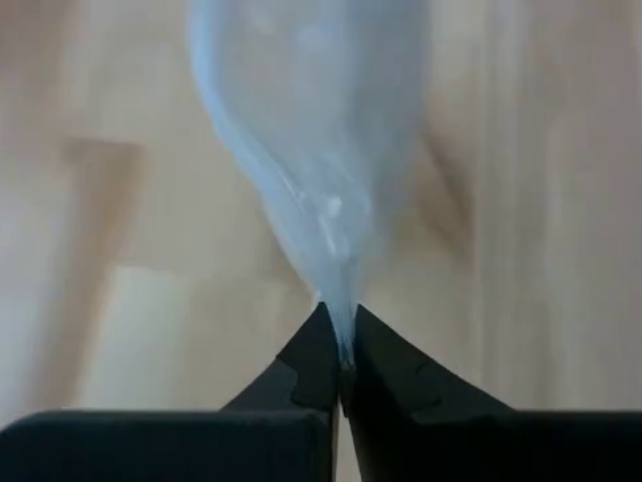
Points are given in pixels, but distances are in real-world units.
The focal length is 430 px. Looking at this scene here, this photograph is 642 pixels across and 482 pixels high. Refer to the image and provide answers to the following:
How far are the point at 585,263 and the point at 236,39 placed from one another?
0.228m

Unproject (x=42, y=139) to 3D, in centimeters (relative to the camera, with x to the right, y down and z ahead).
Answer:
(-16.2, -5.9, 24.3)

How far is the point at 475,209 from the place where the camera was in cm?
23.2

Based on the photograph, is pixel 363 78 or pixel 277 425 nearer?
pixel 277 425

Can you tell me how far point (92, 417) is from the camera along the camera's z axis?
3.4cm

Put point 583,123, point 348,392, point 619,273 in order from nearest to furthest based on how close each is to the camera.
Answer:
point 348,392, point 619,273, point 583,123

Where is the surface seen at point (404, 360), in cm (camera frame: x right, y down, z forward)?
(1.4, 2.0, 7.4)

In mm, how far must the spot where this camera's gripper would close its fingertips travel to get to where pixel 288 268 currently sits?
113

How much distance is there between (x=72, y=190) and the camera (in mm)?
233

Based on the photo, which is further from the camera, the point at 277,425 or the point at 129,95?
the point at 129,95

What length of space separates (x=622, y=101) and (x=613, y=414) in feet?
0.919

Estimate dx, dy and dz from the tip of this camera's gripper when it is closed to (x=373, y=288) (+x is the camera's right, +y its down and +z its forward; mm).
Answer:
(21, 4, 108)

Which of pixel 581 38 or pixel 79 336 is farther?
pixel 581 38

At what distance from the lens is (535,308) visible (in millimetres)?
216

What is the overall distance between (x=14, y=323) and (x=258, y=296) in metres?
0.125

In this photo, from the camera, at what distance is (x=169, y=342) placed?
0.682ft

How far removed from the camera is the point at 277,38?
10.01 inches

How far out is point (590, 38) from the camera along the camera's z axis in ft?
0.881

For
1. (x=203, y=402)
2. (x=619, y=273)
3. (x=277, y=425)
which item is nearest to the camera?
(x=277, y=425)

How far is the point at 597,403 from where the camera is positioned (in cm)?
20.2

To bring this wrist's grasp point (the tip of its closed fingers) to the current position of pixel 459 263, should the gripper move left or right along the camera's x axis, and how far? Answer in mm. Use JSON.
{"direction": "right", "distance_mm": 65}

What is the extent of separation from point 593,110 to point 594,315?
0.118m

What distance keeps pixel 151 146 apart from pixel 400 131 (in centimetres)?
14.1

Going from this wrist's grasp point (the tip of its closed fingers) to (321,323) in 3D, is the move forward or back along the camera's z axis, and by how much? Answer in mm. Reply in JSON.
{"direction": "back", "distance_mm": 19}

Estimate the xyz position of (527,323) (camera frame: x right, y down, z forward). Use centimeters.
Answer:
(10.0, 4.0, 21.4)

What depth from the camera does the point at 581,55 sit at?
10.41 inches

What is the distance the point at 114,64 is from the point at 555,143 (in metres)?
0.263
